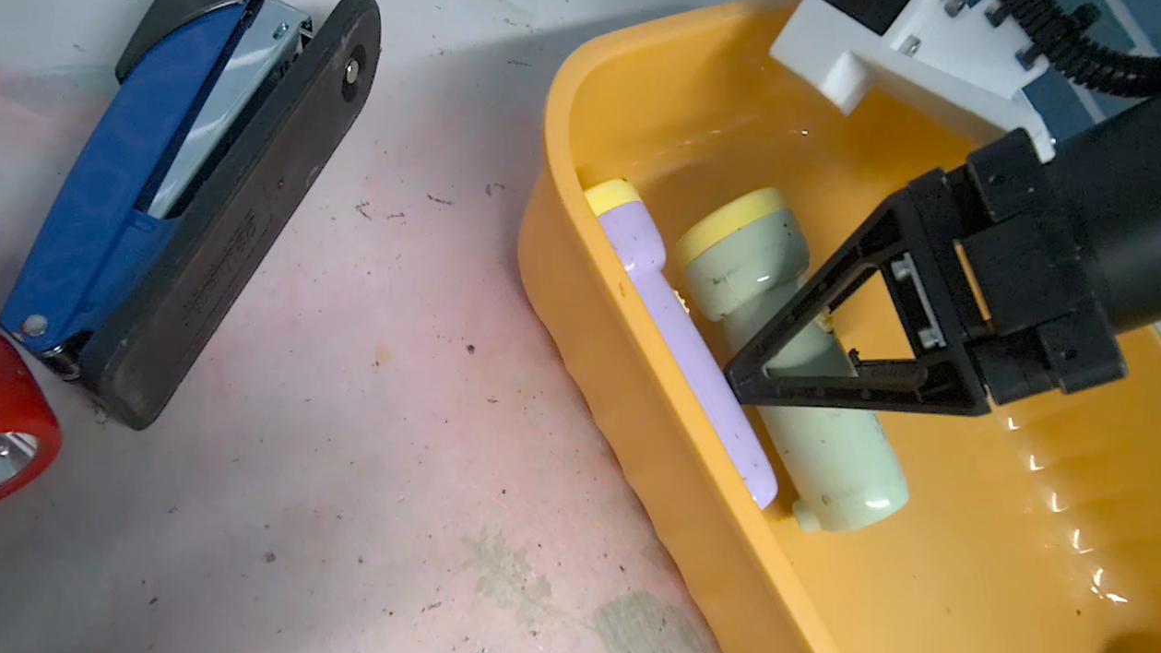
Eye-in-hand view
**What's the overall length of the stapler? Answer in a sentence.**
I'd put the stapler at 137 mm.

